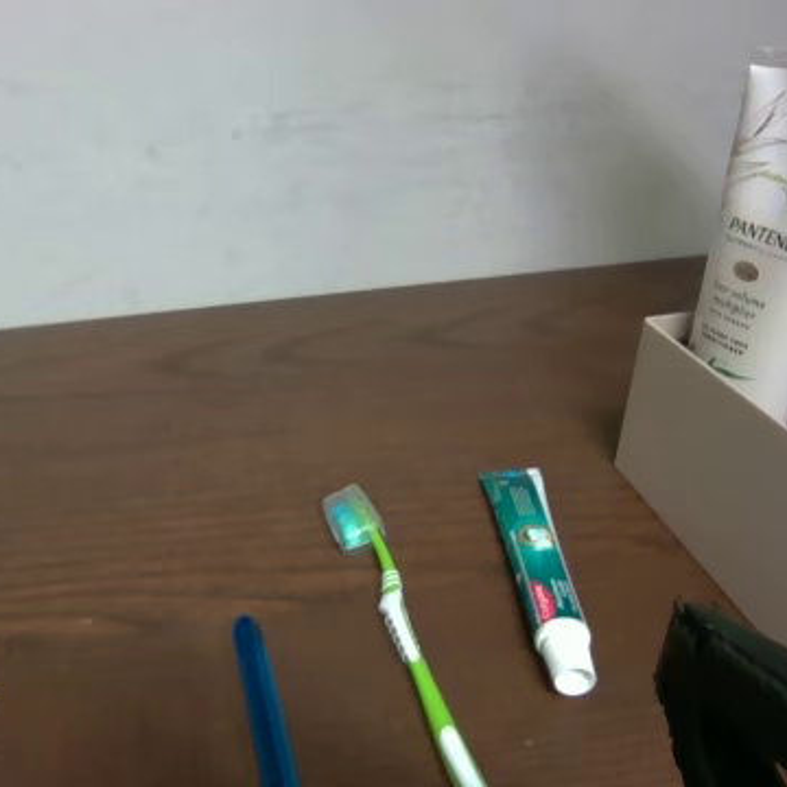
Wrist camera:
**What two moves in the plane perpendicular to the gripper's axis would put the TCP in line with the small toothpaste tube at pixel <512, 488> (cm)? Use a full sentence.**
The in-plane displacement from the gripper axis to the small toothpaste tube at pixel <512, 488> amounts to 10.6 cm right and 13.3 cm down.

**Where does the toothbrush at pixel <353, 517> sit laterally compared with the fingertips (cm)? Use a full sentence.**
Taken left-right from the claw, the toothbrush at pixel <353, 517> is located 2.3 cm right.

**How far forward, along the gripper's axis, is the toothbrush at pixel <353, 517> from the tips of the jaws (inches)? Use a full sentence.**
Counting only the direction the gripper points, the toothbrush at pixel <353, 517> is ahead of the jaw tips by 9.0 in.

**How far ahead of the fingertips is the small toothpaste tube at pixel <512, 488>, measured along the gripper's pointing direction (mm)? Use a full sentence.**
The forward offset of the small toothpaste tube at pixel <512, 488> from the gripper's fingertips along the approach axis is 238 mm.

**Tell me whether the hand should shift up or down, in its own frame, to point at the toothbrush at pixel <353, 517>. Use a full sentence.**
For pointing at the toothbrush at pixel <353, 517>, the required vertical shift in the gripper's frame is down.

